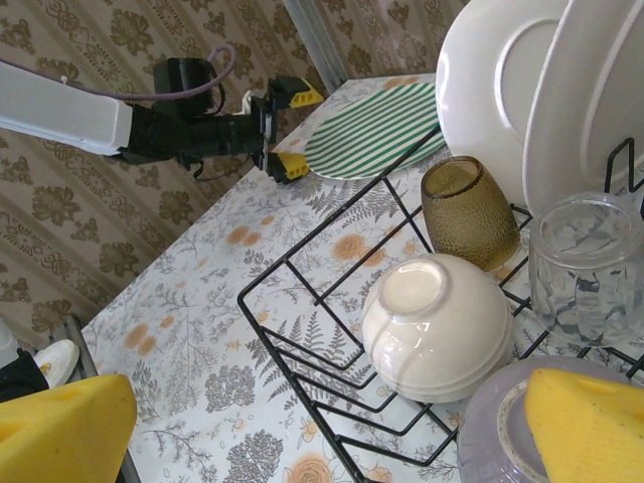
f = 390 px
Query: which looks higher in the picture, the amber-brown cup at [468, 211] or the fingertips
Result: The amber-brown cup at [468, 211]
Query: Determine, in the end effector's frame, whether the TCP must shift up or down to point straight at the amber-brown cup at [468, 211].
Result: Down
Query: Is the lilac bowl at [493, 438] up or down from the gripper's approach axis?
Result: Down
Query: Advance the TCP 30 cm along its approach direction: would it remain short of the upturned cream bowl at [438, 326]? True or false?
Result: False
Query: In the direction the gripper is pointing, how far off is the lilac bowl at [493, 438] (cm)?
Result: 6.1 cm
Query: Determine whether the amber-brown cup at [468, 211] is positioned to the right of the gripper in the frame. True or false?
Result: True
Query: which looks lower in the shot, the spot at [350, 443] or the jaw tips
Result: The spot at [350, 443]
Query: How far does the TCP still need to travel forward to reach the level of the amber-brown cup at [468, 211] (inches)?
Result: 8.2 in
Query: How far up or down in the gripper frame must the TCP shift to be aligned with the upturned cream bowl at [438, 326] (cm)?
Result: Down 8.4 cm
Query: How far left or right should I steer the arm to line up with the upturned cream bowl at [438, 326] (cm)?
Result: Right 7.2 cm
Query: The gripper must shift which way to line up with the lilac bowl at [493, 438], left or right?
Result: Right
